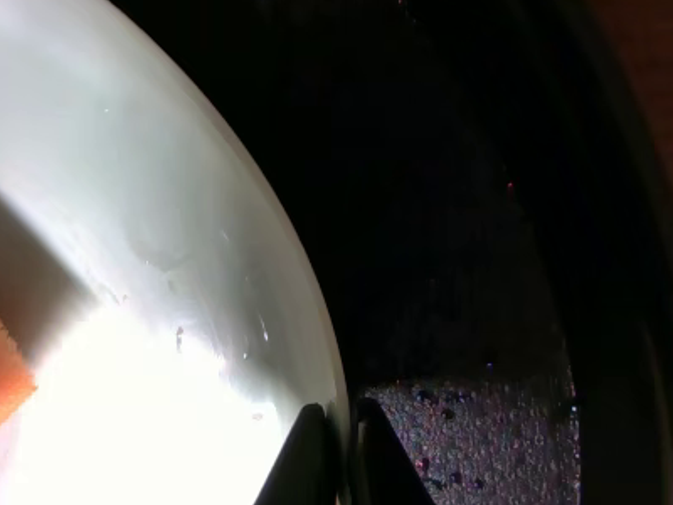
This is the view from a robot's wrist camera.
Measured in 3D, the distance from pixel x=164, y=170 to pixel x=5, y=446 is 0.070 metres.
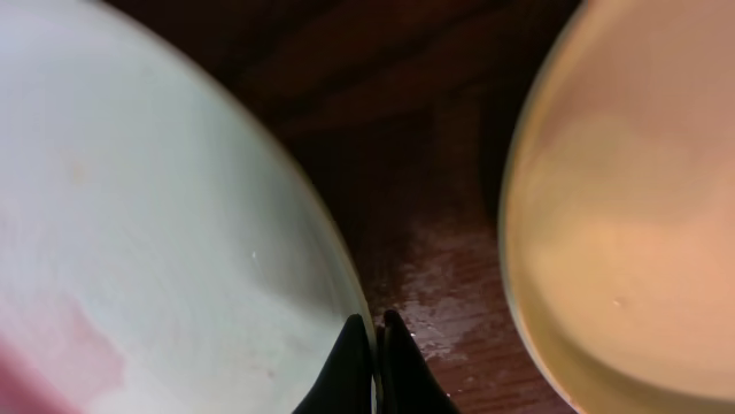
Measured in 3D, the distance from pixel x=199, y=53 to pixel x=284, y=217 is 0.061 metres.
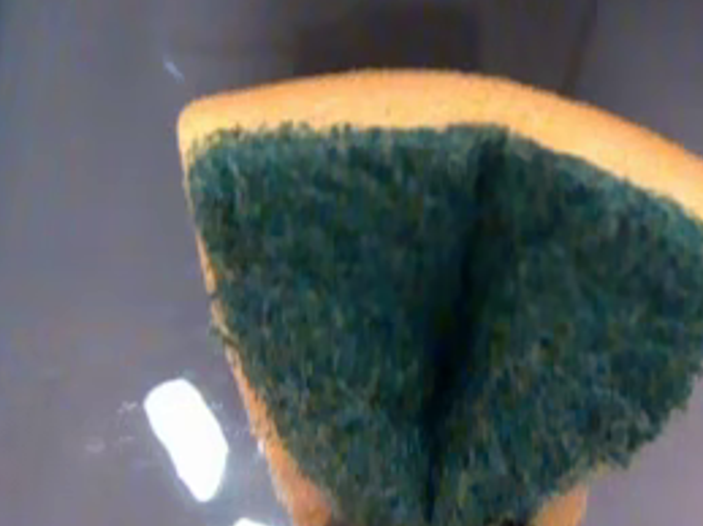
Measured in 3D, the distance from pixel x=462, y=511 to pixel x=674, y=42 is 0.095 metres.
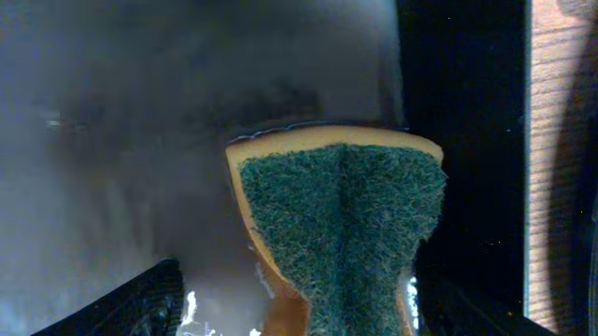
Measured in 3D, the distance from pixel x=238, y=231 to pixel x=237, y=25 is 0.063 metres.
